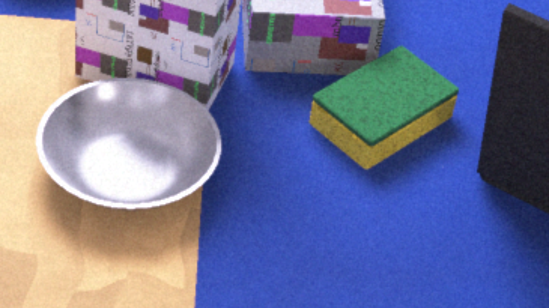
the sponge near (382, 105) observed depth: 104.1 centimetres.
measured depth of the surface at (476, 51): 114.0 centimetres.
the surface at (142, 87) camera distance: 103.3 centimetres.
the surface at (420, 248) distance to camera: 98.8 centimetres.
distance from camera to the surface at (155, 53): 102.8 centimetres.
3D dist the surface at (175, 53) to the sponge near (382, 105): 15.3 centimetres.
